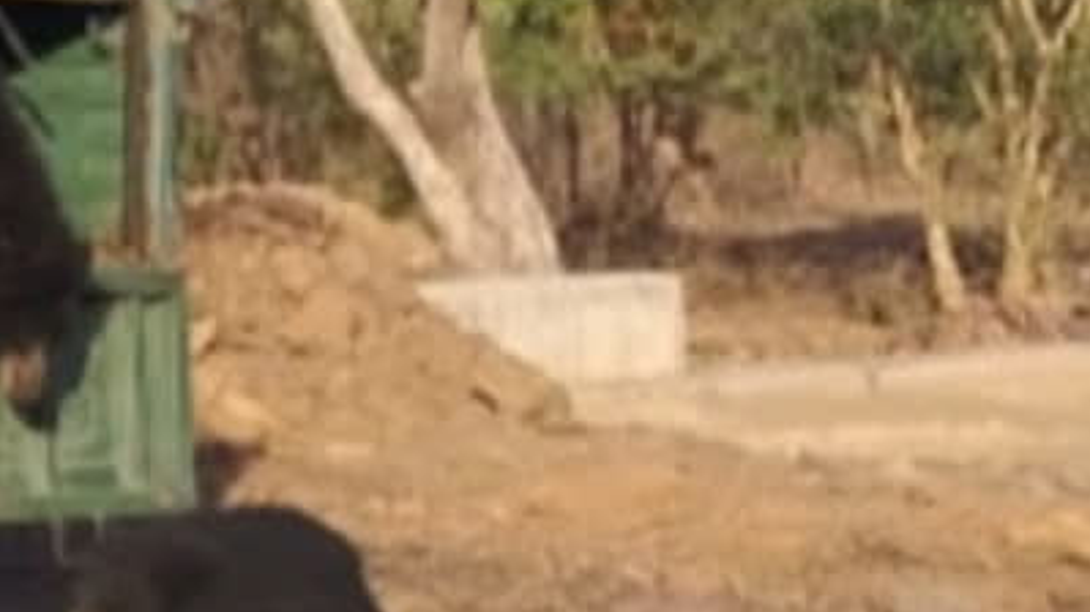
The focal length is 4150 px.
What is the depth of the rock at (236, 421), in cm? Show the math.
Edge pixels: (197, 413), (276, 420)
True size ≈ 31.7 cm
Size in the image = √((276 − 197)² + (420 − 413)²) = 79 px
Depth = focal length × true size ÷ size in the image = 4150 × 31.7 ÷ 79 = 1665.3 cm
